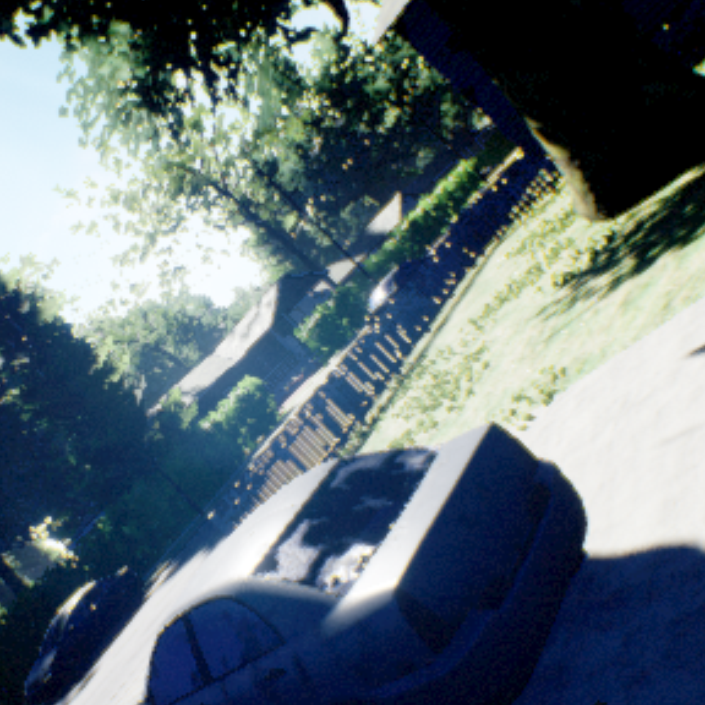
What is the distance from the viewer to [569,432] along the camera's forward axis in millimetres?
7684

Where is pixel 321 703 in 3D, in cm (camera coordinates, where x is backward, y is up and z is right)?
(-463, -208, -21)

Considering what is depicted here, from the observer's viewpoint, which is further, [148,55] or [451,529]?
[148,55]

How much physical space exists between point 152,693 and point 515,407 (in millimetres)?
5393

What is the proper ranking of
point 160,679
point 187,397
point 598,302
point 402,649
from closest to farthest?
point 402,649
point 160,679
point 598,302
point 187,397

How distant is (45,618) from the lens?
26.4 metres

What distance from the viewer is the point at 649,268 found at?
33.3 ft

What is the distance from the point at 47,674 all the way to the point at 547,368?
697 inches

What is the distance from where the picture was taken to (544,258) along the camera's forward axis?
16.5 meters

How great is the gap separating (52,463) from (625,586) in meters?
67.6

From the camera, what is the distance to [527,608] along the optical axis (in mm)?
4366

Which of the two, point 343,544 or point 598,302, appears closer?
point 343,544

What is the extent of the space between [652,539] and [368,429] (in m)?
11.6

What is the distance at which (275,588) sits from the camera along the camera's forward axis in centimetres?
471

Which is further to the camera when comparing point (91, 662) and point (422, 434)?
point (91, 662)

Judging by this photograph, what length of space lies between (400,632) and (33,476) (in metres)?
65.6

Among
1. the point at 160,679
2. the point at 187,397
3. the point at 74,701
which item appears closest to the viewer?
the point at 160,679

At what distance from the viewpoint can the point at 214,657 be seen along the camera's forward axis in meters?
5.31

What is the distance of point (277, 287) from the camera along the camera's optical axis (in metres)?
58.9

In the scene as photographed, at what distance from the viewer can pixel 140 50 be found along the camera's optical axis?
739 inches

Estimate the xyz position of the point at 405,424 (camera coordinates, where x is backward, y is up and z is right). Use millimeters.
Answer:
(-14012, -1277, 788)

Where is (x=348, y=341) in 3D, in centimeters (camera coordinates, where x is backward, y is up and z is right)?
(-4804, 59, -60)

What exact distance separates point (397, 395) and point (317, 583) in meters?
12.2
